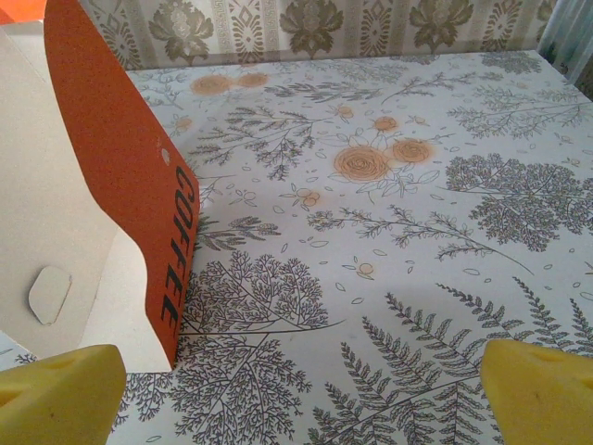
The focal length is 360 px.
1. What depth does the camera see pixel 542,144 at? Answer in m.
0.277 m
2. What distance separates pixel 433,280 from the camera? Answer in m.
0.201 m
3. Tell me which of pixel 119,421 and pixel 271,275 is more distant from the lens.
Pixel 271,275
